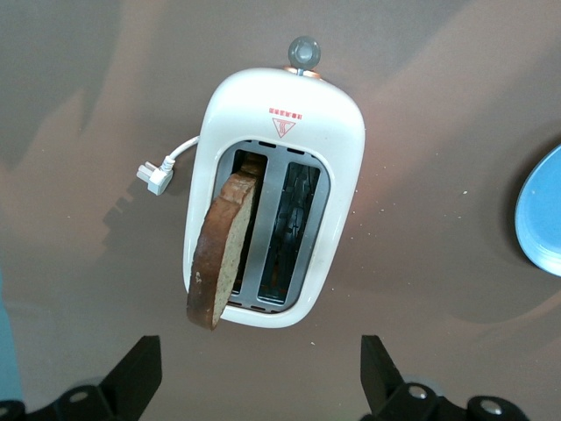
depth reading for point (358,199) (centimetres) = 43.3
nearer to lens (the blue plate at (543,220) / the white toaster at (282,95)) = white toaster
depth of point (236,114) (centimetres) = 24.3
